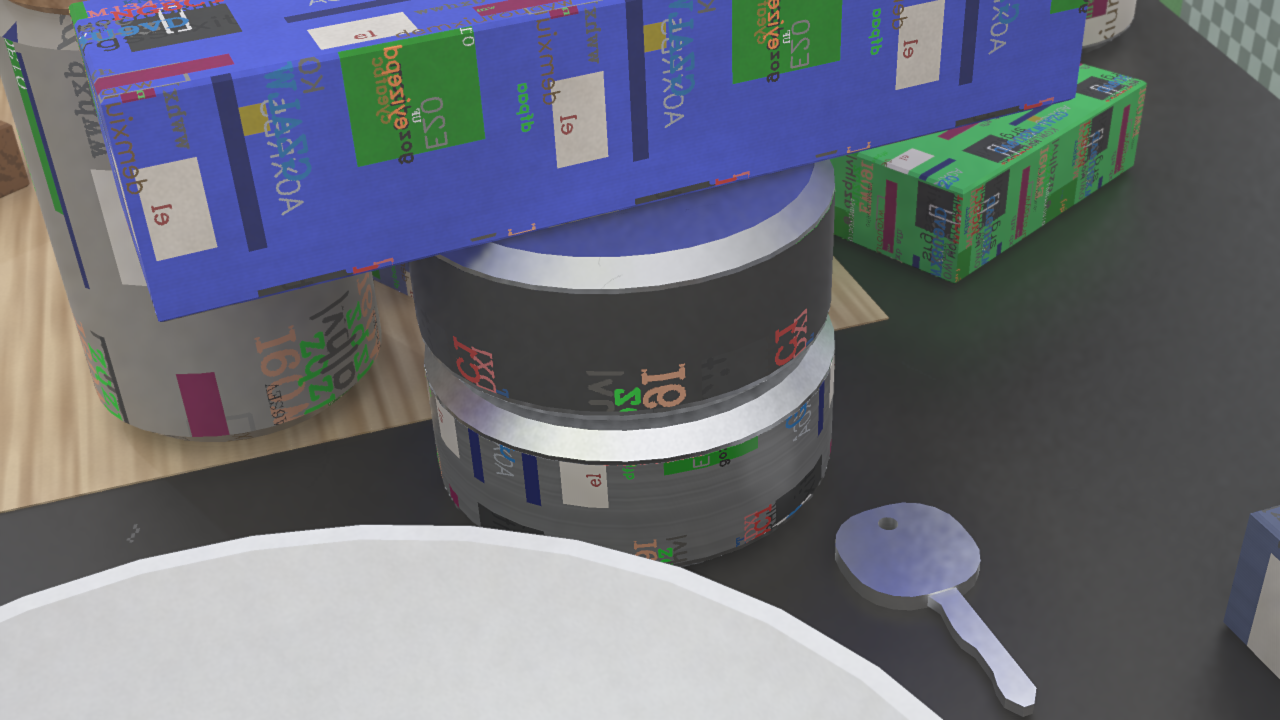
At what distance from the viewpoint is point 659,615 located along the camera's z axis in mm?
189

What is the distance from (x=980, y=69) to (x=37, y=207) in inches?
11.27

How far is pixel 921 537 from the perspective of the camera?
0.290 m

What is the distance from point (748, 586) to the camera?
0.938 ft

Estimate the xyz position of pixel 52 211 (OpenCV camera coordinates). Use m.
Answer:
(-0.122, -0.031, 0.303)

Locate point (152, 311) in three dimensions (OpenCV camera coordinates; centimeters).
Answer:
(-10.2, -1.0, 30.6)

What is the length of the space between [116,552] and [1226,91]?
36.1 cm

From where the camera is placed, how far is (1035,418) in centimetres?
32.7

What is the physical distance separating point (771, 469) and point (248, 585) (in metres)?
0.116

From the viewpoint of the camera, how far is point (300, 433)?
0.333 meters

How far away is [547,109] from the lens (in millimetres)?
250

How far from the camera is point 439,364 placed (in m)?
0.294

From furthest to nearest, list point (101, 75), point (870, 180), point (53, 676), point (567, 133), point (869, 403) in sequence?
point (870, 180)
point (869, 403)
point (567, 133)
point (101, 75)
point (53, 676)

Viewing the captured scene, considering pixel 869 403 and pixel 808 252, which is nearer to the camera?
pixel 808 252

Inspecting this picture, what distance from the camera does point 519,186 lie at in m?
0.255

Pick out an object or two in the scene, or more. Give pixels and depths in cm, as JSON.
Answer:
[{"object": "box", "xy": [507, 114], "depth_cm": 24.7}]

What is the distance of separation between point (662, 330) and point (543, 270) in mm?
23

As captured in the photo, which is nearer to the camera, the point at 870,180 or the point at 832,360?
the point at 832,360
